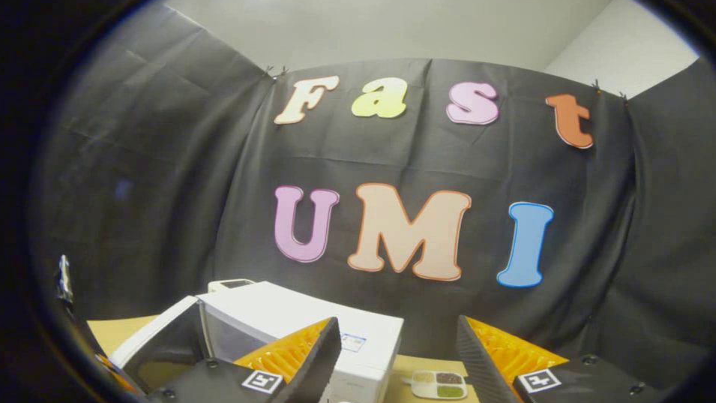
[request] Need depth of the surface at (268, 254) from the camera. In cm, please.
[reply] 88.9 cm.
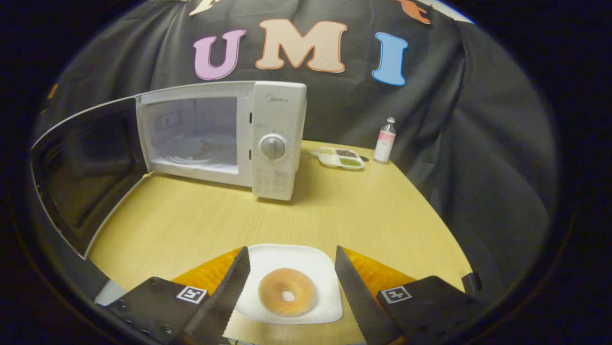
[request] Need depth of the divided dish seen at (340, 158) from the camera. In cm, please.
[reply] 61.1 cm.
